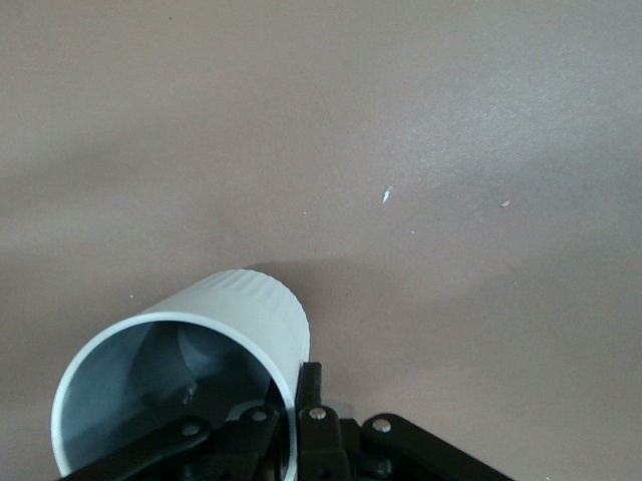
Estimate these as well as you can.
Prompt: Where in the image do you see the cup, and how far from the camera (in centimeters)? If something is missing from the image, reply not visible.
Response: (242, 321), 13.4 centimetres

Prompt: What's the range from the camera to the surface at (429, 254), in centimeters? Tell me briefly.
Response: Somewhere near 23.1 centimetres.

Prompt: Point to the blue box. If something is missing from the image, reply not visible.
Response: not visible

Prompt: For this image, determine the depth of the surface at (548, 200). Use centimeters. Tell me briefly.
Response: Somewhere near 22.7 centimetres.

